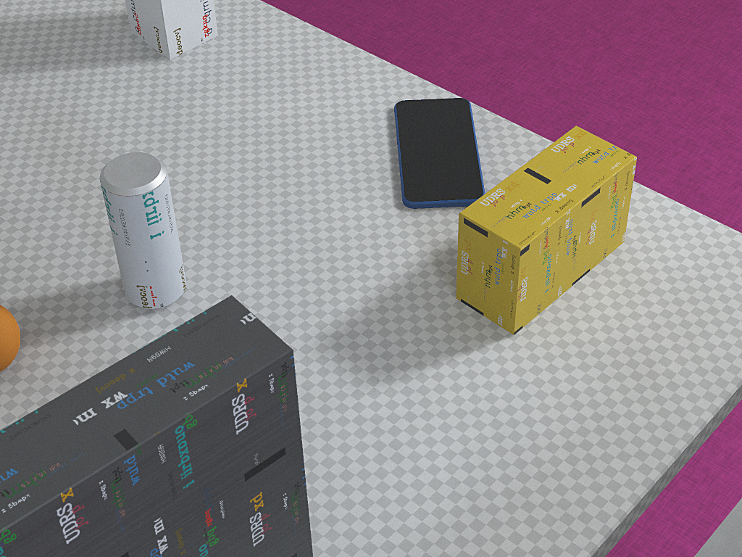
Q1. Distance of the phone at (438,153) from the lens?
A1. 123.7 centimetres

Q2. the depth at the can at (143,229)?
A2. 104.1 centimetres

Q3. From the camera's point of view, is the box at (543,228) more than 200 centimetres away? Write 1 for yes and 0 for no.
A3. 0

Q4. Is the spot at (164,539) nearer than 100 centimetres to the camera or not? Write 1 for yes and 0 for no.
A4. 1

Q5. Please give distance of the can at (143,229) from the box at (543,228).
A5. 31.7 centimetres

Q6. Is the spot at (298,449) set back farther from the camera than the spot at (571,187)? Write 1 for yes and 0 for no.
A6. 0

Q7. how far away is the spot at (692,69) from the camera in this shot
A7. 293.9 centimetres

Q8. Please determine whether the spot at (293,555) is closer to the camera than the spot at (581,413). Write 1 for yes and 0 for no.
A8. 1

